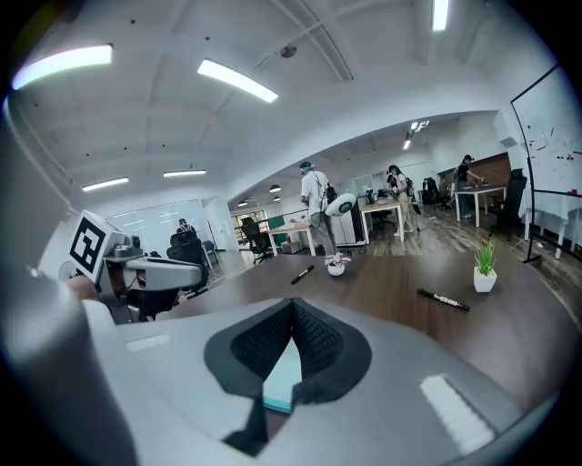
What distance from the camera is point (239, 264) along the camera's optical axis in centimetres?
342.4

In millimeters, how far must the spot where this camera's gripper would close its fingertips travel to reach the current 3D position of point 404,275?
441

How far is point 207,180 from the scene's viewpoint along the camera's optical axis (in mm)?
4347

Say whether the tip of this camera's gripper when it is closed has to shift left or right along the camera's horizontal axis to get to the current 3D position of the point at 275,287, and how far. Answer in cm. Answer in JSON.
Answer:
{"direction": "left", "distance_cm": 6.7}

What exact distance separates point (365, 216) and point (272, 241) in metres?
1.95

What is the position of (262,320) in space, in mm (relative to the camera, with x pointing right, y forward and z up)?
(-17, 67, -49)

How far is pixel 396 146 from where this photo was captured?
3.47 m

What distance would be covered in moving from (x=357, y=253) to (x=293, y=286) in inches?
83.54

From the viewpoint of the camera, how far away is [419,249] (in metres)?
1.65

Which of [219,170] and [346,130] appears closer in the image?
[346,130]

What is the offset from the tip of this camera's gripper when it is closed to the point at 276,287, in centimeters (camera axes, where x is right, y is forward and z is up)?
(-6.0, 41.2, -16.9)

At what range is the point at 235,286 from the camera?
0.60 metres

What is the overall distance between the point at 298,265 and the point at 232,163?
478.0 cm

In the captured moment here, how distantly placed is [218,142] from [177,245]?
133.82 inches

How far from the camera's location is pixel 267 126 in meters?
2.99

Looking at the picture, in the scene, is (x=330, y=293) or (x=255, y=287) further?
(x=255, y=287)

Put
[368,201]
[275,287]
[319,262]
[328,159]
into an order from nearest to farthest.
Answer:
[275,287]
[319,262]
[368,201]
[328,159]

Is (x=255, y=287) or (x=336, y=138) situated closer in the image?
(x=255, y=287)

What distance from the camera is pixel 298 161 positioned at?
288.8 centimetres

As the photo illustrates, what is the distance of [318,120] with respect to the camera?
2.32 metres

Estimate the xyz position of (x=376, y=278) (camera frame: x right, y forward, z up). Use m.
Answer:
(0.272, 0.396, -0.153)

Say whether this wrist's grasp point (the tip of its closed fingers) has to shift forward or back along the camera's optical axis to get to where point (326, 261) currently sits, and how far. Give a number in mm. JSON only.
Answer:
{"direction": "forward", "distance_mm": 393}

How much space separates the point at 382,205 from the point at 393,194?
43.9 cm

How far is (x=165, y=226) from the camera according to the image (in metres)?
3.30

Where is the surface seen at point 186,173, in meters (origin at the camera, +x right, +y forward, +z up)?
(-2.864, 2.977, 1.549)

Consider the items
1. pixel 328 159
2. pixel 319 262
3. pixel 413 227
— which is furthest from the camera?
pixel 328 159

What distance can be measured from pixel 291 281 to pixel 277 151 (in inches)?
132.55
